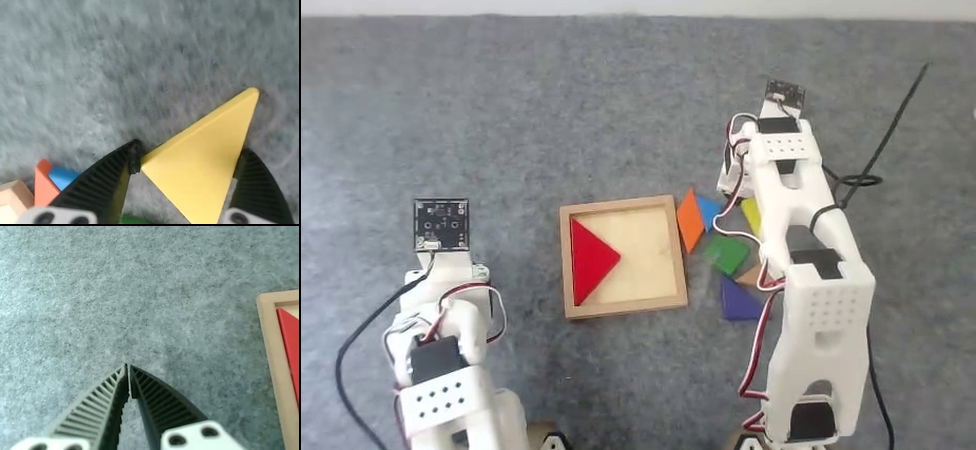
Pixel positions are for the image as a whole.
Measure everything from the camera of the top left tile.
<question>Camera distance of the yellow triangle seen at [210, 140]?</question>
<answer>10.5 cm</answer>
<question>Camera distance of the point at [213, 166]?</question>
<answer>11.1 cm</answer>
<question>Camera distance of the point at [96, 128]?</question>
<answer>11.5 cm</answer>
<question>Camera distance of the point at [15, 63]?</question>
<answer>10.6 cm</answer>
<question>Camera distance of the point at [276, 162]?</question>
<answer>11.3 cm</answer>
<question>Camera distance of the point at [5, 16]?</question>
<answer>9.9 cm</answer>
